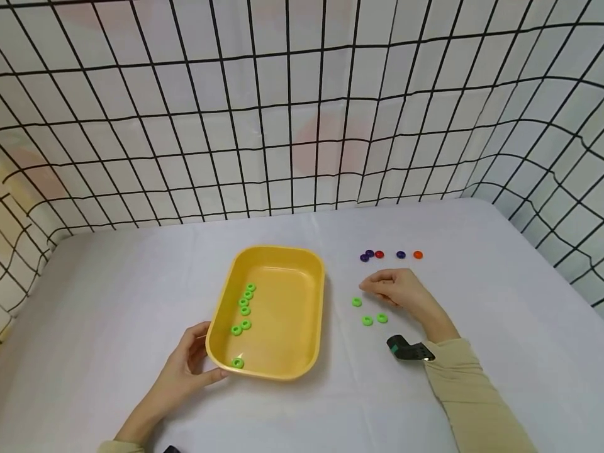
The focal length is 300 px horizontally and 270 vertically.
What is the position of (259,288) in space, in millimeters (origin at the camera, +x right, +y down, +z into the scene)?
(-79, 128, 557)

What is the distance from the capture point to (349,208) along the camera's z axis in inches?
28.50

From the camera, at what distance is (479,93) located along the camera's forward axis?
1.875 ft

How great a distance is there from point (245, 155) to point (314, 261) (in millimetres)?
264

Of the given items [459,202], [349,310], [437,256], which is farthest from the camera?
[459,202]

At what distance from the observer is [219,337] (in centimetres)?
45.9

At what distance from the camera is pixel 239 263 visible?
1.716ft

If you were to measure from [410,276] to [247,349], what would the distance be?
0.293 meters

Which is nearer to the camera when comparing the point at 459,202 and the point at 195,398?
the point at 195,398

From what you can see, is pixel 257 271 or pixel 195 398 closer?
pixel 195 398

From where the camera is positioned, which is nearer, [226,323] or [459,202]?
[226,323]

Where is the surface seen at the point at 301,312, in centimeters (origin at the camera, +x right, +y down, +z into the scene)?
(-0.2, 16.5, 52.5)

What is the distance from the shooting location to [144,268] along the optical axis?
0.586 metres

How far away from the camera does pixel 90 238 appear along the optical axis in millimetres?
638

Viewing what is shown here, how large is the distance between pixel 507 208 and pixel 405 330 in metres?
0.465

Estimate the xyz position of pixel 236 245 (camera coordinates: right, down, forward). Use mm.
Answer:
(-141, 46, 643)

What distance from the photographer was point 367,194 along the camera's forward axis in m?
0.707

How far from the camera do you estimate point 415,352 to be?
0.453 meters

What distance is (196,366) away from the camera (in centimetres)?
44.9

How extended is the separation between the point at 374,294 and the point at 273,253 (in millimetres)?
188

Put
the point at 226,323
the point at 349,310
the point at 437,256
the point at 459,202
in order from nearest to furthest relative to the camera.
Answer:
1. the point at 226,323
2. the point at 349,310
3. the point at 437,256
4. the point at 459,202

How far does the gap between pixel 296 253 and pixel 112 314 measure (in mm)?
352

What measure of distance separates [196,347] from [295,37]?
54.2 centimetres
